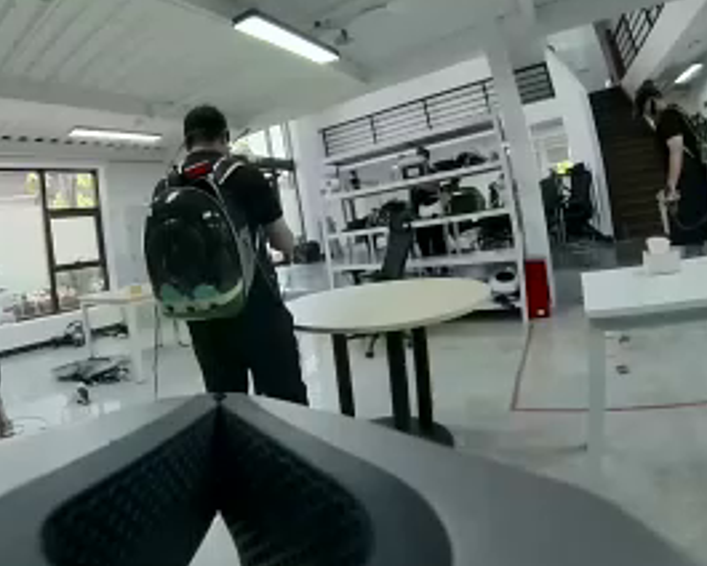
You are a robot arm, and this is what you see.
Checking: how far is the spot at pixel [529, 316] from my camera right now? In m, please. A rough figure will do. 3.7 m
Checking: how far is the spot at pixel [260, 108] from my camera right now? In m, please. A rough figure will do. 4.8 m
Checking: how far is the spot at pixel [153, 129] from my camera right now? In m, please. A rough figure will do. 4.2 m
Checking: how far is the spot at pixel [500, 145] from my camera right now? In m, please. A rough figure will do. 3.5 m
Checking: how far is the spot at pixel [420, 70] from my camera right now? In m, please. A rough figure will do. 4.0 m
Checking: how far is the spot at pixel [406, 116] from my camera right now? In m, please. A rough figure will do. 5.7 m
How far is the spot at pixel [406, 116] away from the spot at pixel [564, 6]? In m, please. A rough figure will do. 2.7 m
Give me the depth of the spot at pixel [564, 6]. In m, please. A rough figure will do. 3.3 m
